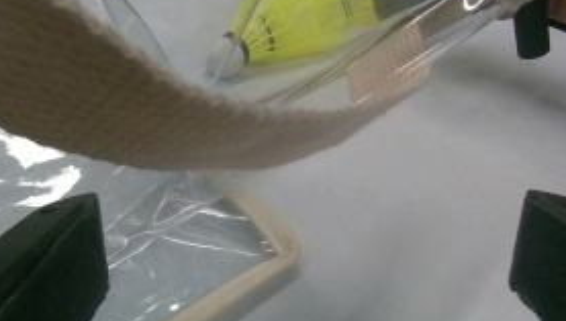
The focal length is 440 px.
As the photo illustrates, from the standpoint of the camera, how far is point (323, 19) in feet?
1.060

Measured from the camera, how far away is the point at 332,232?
20.7cm

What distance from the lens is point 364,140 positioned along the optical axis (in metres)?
0.275

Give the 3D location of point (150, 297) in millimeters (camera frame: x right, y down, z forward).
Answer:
(-49, 50, 157)

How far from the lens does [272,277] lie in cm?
17.1

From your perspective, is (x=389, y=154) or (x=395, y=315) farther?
(x=389, y=154)

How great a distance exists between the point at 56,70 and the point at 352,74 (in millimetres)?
110

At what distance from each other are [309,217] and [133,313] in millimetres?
93

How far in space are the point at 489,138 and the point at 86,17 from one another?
1.012 feet

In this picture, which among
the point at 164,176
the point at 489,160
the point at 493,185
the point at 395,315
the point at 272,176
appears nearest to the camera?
the point at 395,315

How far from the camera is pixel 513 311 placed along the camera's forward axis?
0.628 ft

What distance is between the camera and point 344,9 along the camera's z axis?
0.327m

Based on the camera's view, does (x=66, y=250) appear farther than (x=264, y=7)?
No

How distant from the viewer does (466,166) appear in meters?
0.274

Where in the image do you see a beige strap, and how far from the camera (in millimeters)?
(84,103), 52 millimeters

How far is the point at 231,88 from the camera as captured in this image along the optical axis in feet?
0.962

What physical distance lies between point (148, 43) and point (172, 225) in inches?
6.96

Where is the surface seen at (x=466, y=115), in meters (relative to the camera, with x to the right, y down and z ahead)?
(0.133, -0.032, 0.328)
